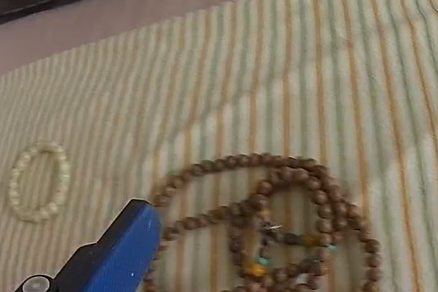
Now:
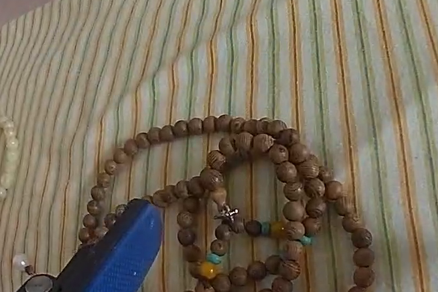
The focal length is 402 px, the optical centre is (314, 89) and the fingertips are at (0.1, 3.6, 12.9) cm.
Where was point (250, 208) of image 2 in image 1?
[287, 224]
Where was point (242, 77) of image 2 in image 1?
[279, 123]
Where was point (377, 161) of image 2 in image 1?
[384, 190]
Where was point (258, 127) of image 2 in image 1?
[295, 163]
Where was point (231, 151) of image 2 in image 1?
[275, 181]
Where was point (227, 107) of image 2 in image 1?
[267, 146]
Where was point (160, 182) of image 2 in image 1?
[211, 203]
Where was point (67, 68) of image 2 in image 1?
[118, 104]
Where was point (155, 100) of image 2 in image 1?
[204, 138]
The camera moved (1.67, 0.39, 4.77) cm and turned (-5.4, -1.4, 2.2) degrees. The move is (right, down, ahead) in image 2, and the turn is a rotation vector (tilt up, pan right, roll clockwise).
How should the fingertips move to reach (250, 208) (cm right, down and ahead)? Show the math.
In image 1: (287, 224)
Lens distortion: small
Without the rotation = (287, 224) rotated by (5.4, 1.4, -2.2) degrees = (302, 184)
Disparity in x = 302 - 250 = 52 px
Pixels from centre = 302 - 314 = -12 px
Depth = (focal length × move right - pixels from centre × move ahead) / disparity = (402 × 1.67 - (-12) × 4.77) / 52 = (671.34 - (-57.24)) / 52 = 728.58 / 52 = 14.0 cm
Right of the camera ≈ -2.3 cm
Down from the camera ≈ 4.3 cm
From the fingertips = (right, down, depth) - fingertips = (-2.3, 4.3, 14.0) - (0.1, 3.6, 12.9) = (-2.4, 0.7, 1.1) cm
Between the fingers? maybe
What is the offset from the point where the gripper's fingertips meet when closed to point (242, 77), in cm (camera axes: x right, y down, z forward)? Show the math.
In image 1: (279, 123)
Lens distortion: small
Without the rotation = (279, 123) rotated by (5.4, 1.4, -2.2) degrees = (290, 86)
Disparity in x = 290 - 242 = 48 px
Pixels from centre = 290 - 314 = -24 px
Depth = (focal length × move right - pixels from centre × move ahead) / disparity = (402 × 1.67 - (-24) × 4.77) / 48 = (671.34 - (-114.48)) / 48 = 785.82 / 48 = 16.4 cm
Right of the camera = (x - centre x) × depth / focal length = (242 - 314) × 16.4 / 402 = -2.9 cm
Down from the camera = (y - centre y) × depth / focal length = (77 - 89) × 16.4 / 402 = -0.5 cm
From the fingertips = (right, down, depth) - fingertips = (-2.9, -0.5, 16.4) - (0.1, 3.6, 12.9) = (-3.0, -4.1, 3.5) cm
Between the fingers? no
